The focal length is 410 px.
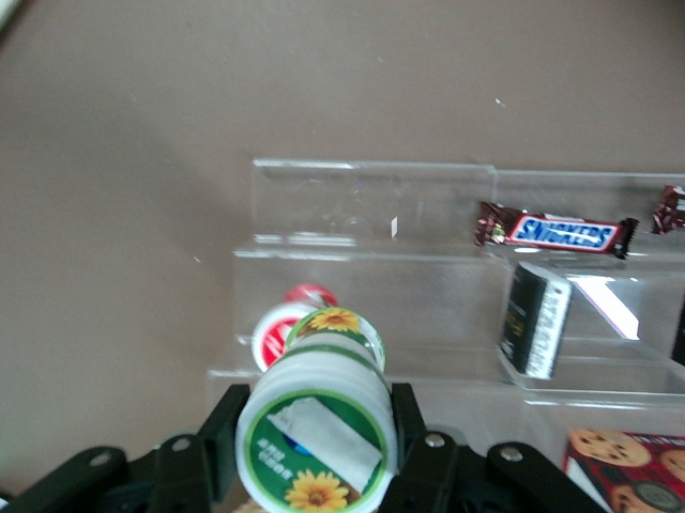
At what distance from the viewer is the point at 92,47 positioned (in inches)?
16.10

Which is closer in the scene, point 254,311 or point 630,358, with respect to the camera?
point 630,358

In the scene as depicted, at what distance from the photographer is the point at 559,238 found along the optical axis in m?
0.370

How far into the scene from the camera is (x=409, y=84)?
0.402m

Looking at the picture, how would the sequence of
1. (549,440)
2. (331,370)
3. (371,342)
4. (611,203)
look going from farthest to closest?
(611,203)
(549,440)
(371,342)
(331,370)

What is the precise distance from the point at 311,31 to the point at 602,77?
0.284 meters

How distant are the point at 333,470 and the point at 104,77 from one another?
0.450 m

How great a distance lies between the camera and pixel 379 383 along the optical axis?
140 millimetres

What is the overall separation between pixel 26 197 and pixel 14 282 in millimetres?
97

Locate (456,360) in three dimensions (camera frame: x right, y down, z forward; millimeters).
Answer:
(107, 102, 403)

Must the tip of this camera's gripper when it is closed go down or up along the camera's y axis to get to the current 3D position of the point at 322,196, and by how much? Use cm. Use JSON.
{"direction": "up", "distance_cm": 11.6}

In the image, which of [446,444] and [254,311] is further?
[254,311]

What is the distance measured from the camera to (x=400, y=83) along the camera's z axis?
402mm

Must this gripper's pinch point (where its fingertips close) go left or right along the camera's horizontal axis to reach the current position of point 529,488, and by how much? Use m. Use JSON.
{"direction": "right", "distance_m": 0.048}

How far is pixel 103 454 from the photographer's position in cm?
10.0

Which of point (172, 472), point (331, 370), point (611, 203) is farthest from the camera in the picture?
point (611, 203)

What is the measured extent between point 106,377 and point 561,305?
0.470 meters

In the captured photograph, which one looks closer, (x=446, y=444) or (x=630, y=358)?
(x=446, y=444)

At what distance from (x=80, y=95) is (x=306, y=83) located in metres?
0.232

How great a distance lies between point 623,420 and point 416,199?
0.250 metres

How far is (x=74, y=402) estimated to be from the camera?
1.543ft

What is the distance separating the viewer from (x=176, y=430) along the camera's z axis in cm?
47.0

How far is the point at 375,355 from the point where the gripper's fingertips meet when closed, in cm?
3.8

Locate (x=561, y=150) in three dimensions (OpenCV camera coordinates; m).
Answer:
(0.211, -0.106, 0.405)

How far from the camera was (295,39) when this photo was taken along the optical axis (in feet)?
1.312

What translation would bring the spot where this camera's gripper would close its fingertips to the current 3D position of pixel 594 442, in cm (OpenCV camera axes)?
(17.7, 7.3, 12.1)

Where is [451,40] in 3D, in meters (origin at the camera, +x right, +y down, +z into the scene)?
(0.100, -0.209, 0.394)
